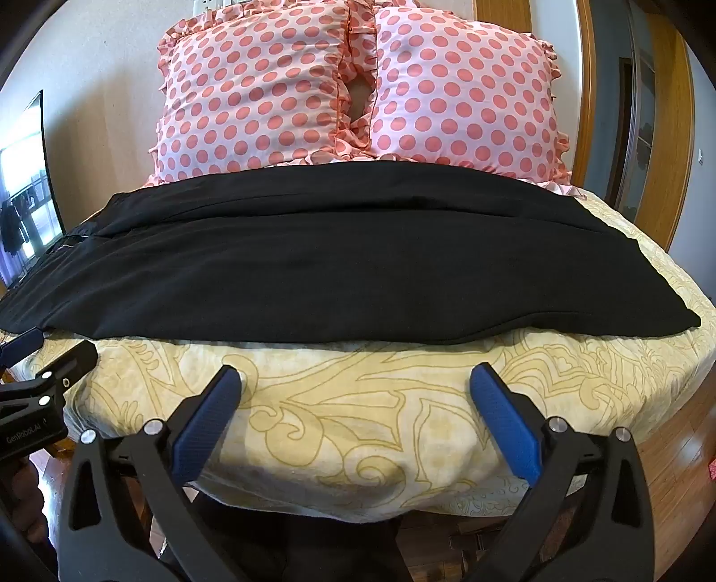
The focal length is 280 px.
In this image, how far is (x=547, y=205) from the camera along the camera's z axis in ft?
0.94

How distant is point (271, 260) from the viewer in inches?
7.35

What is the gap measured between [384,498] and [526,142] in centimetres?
54.3

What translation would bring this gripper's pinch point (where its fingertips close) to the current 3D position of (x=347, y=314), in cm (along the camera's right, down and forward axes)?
(-0.6, -2.5, 1.4)

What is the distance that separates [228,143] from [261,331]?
18.14 inches

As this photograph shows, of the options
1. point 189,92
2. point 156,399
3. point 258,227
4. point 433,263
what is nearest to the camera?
point 156,399

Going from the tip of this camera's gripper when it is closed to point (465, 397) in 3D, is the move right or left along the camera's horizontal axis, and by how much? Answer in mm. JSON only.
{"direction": "right", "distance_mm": 46}

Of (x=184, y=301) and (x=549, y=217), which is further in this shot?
(x=549, y=217)

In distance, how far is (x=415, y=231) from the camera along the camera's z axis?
21.3 centimetres

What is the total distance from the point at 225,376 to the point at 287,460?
41 mm

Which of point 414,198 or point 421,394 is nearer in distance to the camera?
point 421,394

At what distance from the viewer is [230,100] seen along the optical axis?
39.1cm

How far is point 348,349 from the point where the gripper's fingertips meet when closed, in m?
0.01

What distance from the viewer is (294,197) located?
25.7 centimetres

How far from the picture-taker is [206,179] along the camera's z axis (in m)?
0.32

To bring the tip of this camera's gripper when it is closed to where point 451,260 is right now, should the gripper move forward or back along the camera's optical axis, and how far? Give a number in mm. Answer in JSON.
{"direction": "forward", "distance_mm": 50}

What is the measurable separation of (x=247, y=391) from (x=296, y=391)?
0.02 m

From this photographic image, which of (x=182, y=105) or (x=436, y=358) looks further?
(x=182, y=105)

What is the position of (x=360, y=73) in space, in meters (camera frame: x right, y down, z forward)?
(0.008, -0.465, 0.448)

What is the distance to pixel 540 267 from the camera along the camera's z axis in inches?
6.77

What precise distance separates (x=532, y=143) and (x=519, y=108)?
7.0 centimetres

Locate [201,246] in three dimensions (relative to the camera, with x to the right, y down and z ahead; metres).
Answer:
(-0.136, -0.040, 0.211)

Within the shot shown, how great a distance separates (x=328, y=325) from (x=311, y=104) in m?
0.46

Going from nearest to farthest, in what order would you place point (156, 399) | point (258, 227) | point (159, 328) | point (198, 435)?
point (198, 435)
point (156, 399)
point (159, 328)
point (258, 227)

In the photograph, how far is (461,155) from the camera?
0.41m

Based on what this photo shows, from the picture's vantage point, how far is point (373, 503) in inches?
3.39

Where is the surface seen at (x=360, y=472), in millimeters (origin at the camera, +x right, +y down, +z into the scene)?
(1, 66, 86)
